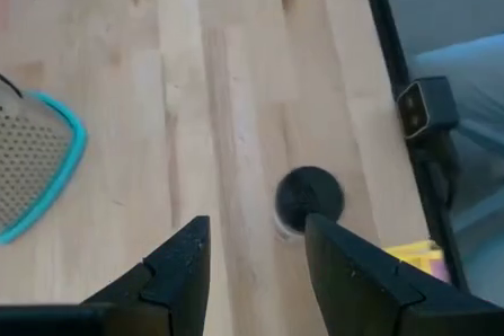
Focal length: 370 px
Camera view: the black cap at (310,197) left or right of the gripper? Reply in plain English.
Right, that's it.

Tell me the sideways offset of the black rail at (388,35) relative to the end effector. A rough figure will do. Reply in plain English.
From here, 164 millimeters right.

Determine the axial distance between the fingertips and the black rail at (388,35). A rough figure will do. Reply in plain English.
309 millimeters or so.

